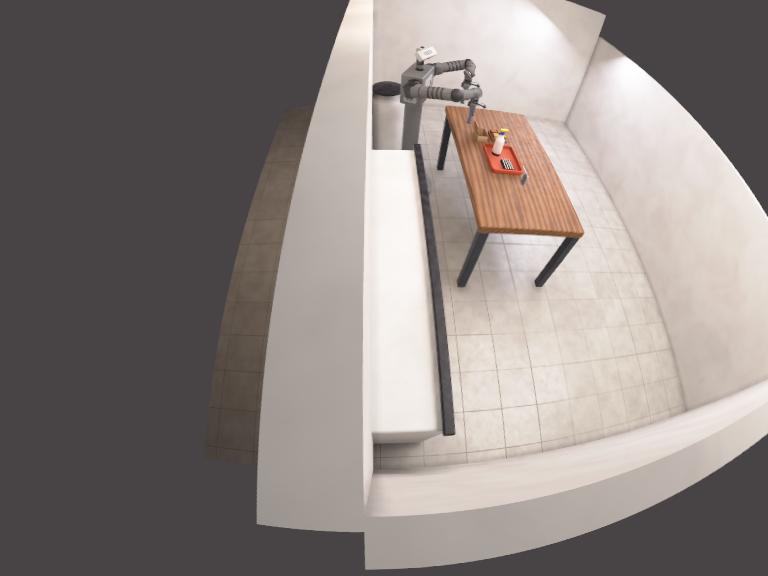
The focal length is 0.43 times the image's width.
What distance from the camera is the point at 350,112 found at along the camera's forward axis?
27.70 inches

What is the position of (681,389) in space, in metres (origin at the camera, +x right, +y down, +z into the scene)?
(2.932, 1.000, 2.224)

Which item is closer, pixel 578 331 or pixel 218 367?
pixel 218 367

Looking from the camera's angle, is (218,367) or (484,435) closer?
(484,435)

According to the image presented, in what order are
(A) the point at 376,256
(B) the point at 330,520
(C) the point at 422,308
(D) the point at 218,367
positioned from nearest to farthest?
(B) the point at 330,520 < (C) the point at 422,308 < (A) the point at 376,256 < (D) the point at 218,367

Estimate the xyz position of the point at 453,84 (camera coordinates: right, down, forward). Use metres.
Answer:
(0.945, -2.767, 3.858)

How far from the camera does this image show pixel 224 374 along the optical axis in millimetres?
2300

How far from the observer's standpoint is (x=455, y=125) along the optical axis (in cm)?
261.6

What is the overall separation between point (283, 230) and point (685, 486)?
10.383ft

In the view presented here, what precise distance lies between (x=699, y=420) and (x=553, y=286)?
2167 millimetres

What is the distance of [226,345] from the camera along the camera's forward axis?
2.417m

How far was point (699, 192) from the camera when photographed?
1990 millimetres

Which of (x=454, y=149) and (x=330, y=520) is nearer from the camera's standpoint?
(x=330, y=520)

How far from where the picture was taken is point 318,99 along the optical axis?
29.06 inches

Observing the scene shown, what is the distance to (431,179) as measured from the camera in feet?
11.098

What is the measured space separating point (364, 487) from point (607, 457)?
63.5cm

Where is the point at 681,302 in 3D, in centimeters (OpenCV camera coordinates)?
(292.4, 14.2, 233.1)

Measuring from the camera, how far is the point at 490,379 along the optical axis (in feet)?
7.698

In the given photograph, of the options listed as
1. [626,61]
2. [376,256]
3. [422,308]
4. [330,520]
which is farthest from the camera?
[626,61]

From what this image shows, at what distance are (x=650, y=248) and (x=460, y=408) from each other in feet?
9.003

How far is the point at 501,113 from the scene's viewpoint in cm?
279.2

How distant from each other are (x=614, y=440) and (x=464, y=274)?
64.36 inches

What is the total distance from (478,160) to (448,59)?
227.7 centimetres
